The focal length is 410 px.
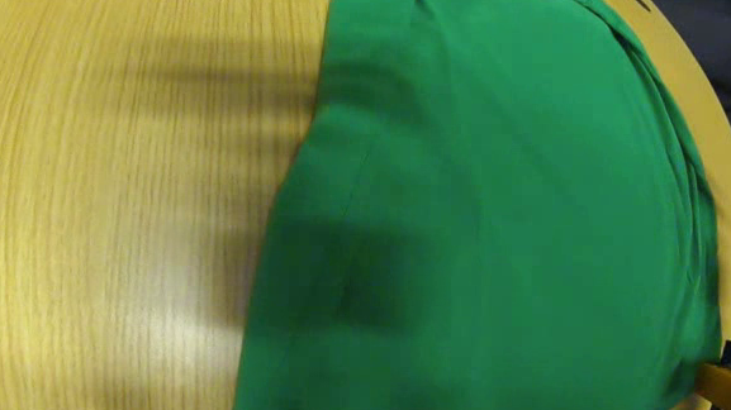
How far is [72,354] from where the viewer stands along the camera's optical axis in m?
0.111

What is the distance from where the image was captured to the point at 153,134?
0.142 metres

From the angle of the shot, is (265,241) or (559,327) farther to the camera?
(559,327)

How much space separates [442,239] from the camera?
0.560ft

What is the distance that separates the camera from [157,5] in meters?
0.159

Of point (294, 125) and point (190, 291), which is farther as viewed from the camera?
point (294, 125)

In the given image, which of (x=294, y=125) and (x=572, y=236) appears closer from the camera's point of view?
(x=294, y=125)

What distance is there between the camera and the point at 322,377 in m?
0.141

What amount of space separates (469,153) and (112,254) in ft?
0.533

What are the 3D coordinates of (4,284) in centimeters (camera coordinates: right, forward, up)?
(-13.7, 10.7, -2.9)

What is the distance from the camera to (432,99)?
19.0 cm

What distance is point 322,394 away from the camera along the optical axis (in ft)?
0.458

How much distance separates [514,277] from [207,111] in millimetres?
158

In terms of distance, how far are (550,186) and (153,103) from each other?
0.194m

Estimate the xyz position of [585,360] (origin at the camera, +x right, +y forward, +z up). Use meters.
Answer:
(0.124, 0.179, -0.081)

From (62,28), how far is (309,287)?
184 mm

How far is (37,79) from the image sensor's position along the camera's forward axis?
131mm

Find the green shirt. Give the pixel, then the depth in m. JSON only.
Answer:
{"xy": [489, 238], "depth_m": 0.181}
